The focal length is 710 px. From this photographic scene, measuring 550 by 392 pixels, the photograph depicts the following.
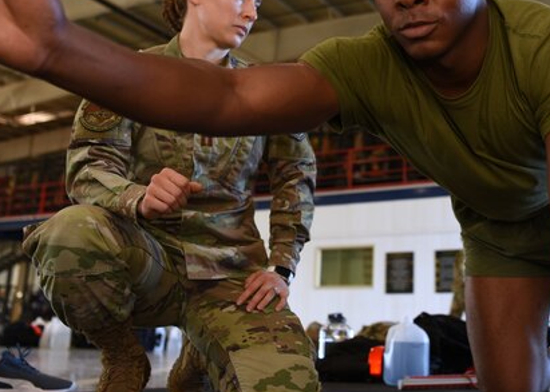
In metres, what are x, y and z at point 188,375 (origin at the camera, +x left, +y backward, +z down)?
(0.23, -1.99, 0.48)

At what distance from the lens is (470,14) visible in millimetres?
1205

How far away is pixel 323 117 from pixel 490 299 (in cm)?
78

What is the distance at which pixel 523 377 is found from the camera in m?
1.70

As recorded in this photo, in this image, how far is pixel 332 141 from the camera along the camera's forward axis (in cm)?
1305

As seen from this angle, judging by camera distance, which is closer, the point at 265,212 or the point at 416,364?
the point at 416,364

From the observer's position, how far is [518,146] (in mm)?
1273

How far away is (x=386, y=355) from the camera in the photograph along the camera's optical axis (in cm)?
336

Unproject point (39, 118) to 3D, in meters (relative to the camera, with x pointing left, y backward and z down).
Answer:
(5.51, -17.16, -1.85)

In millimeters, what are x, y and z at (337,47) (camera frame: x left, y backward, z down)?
(-118, -1310, -280)

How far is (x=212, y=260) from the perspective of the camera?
1772mm

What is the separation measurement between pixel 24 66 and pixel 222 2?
110cm

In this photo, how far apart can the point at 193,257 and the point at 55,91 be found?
1284 centimetres

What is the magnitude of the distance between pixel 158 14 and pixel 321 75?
10.4m

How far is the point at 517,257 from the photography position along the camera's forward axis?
1.71 meters

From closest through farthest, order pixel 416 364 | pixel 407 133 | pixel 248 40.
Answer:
pixel 407 133 → pixel 416 364 → pixel 248 40

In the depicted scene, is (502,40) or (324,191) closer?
(502,40)

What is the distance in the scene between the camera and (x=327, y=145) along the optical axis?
42.5ft

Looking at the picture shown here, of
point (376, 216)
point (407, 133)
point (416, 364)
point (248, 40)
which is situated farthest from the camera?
point (248, 40)

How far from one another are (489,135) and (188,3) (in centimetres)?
107

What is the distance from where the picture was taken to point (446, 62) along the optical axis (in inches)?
48.8

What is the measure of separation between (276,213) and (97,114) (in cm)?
52

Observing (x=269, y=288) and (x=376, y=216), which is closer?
(x=269, y=288)
